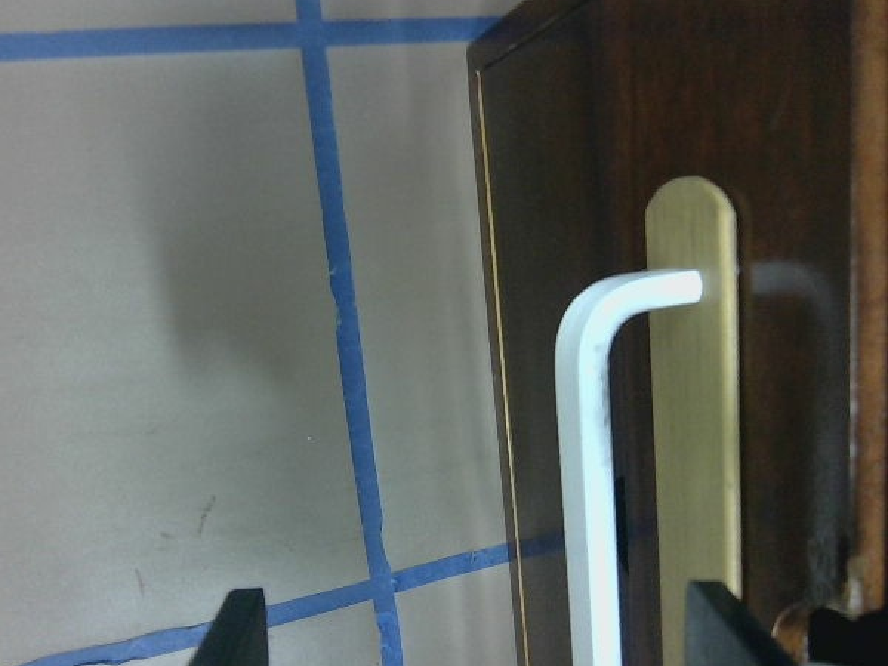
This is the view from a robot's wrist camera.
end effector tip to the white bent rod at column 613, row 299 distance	7.6cm
